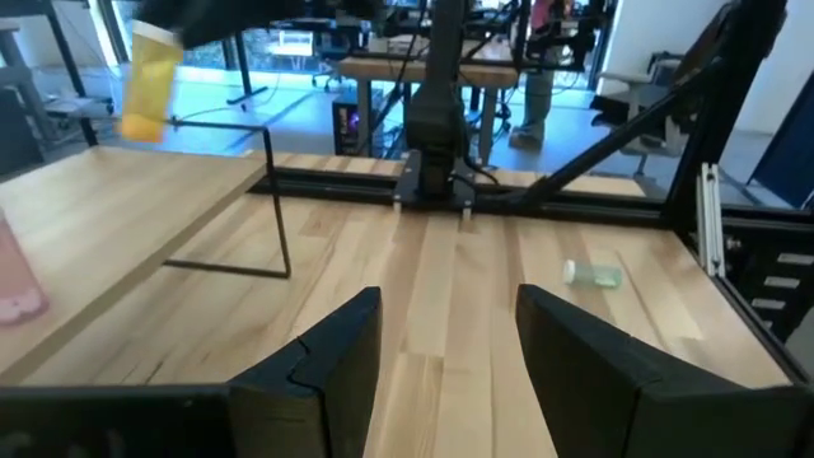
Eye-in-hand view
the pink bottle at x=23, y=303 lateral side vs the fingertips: left
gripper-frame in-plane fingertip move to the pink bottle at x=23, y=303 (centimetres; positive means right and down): [-21.9, 5.5]
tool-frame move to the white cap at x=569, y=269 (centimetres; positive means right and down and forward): [18.1, 15.7, 36.1]
